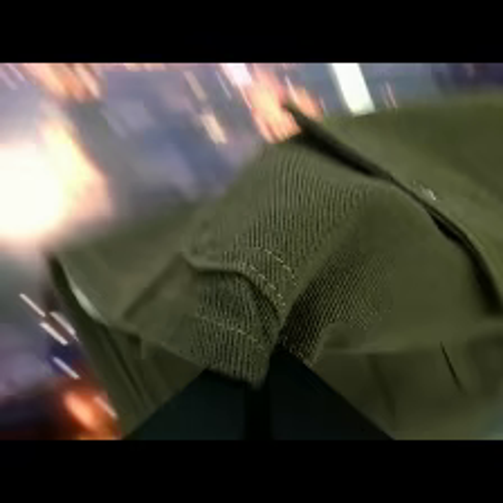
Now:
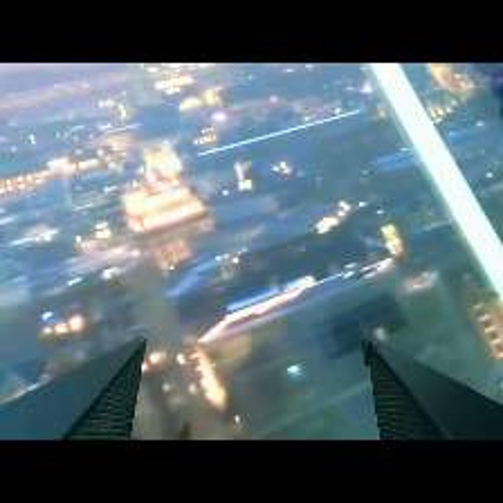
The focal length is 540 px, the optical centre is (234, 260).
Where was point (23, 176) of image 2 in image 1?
out of view
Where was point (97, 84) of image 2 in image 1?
out of view
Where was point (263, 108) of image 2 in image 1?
out of view
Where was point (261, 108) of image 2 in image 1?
out of view
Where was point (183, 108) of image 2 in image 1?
out of view
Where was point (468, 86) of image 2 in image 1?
out of view
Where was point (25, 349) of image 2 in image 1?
out of view
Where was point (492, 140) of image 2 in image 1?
out of view
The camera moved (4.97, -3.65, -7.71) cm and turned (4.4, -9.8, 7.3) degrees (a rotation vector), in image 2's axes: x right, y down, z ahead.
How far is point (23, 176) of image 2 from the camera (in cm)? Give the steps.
In image 1: out of view, so can't triangulate
Depth by eye: about 41.9 cm
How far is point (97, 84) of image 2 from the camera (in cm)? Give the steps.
In image 1: out of view, so can't triangulate
Depth by eye: about 45.8 cm
